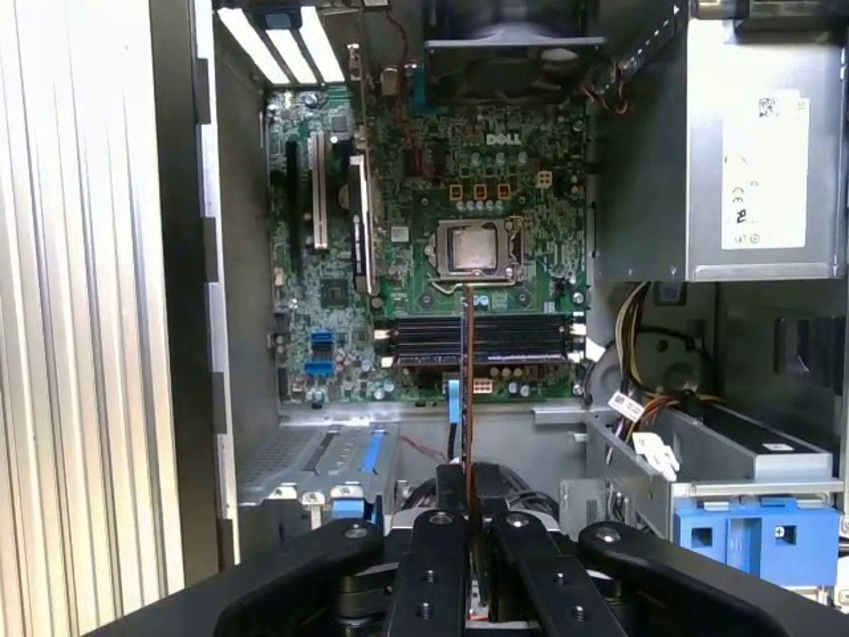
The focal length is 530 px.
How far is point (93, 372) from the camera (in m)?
0.429
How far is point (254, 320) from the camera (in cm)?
36.4
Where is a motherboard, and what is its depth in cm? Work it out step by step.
Pixel: (407, 206)
Opposite edges: (273, 247), (584, 243)
Apparent span = sqrt((584 - 273)^2 + (247 - 243)^2) = 311 px
Physical span: about 24.0 cm
Depth = focal length * physical span / apparent span = 530 * 24.0 / 311 = 40.9 cm
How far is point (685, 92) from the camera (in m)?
0.262
